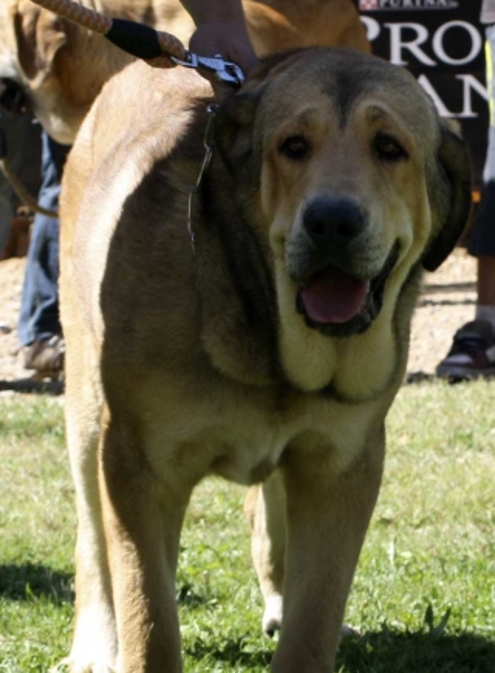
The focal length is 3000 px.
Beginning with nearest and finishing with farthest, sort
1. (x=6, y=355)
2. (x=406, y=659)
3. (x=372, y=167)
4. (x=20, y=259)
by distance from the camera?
(x=372, y=167)
(x=406, y=659)
(x=6, y=355)
(x=20, y=259)

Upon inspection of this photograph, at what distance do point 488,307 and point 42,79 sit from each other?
3019 millimetres

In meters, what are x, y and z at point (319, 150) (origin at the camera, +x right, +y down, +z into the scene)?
(0.16, -0.40, 6.55)

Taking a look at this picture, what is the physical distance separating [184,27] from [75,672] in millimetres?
5796

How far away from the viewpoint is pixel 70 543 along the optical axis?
10455 mm

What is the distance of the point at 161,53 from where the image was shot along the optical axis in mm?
7623

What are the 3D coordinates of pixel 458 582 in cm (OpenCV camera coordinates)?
(65, 76, 928)

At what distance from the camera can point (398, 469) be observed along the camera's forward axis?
473 inches

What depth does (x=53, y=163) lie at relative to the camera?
611 inches

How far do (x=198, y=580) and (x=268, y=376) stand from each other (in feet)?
9.15

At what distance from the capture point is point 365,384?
706 cm

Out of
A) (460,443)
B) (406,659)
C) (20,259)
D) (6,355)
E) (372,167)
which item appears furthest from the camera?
(20,259)

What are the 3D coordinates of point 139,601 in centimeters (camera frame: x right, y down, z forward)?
(-25, 62, 703)

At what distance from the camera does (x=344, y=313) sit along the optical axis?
6.59 metres

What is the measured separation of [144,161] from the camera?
7.62m

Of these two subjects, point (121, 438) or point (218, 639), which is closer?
point (121, 438)

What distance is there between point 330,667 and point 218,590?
7.45 ft

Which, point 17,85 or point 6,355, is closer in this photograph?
point 17,85

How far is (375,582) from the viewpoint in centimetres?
937

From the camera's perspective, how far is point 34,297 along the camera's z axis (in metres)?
15.9

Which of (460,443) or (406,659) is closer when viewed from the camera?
(406,659)

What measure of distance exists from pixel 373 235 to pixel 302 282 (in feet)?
0.89

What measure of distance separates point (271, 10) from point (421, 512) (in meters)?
4.10
